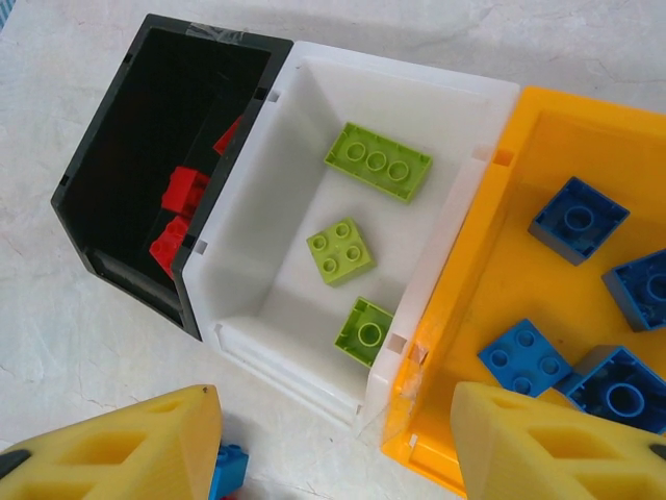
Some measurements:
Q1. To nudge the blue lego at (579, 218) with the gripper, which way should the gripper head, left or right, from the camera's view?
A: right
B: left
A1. A

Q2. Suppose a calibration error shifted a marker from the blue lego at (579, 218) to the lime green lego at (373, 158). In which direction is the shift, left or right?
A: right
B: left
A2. B

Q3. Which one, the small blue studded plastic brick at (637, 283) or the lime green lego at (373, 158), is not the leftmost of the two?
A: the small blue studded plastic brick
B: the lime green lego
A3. A

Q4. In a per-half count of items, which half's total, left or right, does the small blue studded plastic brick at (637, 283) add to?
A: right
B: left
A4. A

